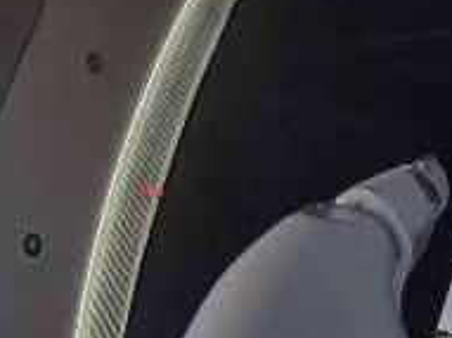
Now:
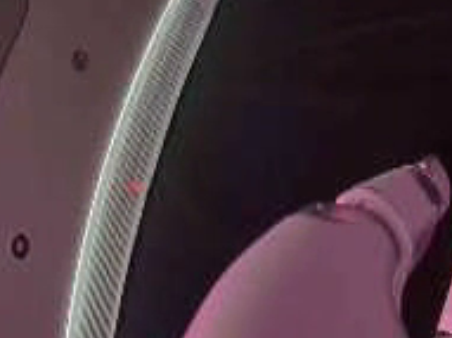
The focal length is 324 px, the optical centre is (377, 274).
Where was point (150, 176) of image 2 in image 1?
[162, 180]
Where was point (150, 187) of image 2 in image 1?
[162, 192]
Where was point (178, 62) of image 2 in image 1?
[192, 67]
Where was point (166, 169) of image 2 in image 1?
[179, 172]
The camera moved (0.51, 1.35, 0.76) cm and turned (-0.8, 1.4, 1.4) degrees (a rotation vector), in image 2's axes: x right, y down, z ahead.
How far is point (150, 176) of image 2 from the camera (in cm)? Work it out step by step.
In image 1: (162, 180)
Lens distortion: too large to triangulate
Estimated depth ≈ 111.9 cm
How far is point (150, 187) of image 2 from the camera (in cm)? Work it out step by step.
In image 1: (162, 192)
Lens distortion: too large to triangulate
Estimated depth ≈ 111.4 cm
